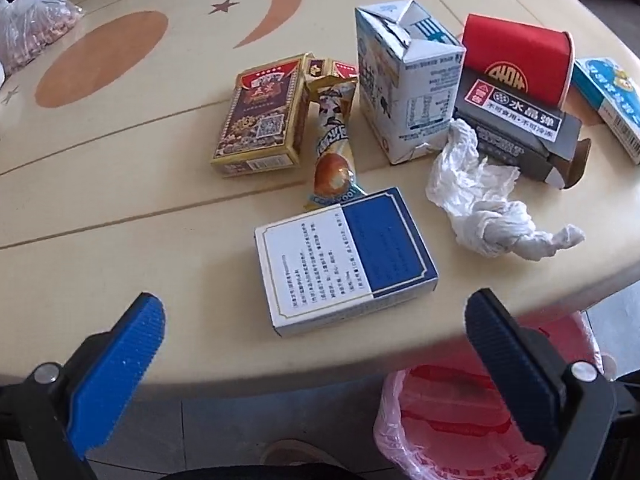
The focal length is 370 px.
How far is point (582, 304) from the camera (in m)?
0.19
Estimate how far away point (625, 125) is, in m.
0.21
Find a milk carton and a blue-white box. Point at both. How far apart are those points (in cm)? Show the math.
Milk carton: at (408, 56), depth ≈ 17.5 cm
Blue-white box: at (348, 260), depth ≈ 18.5 cm
Gap across the image ≈ 10.7 cm
Depth gap = 18.5 - 17.5 = 1.0 cm
Distance = √(gap across the image² + depth gap²) = √(10.7² + 1.0²) = 10.7 cm
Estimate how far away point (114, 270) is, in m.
0.22
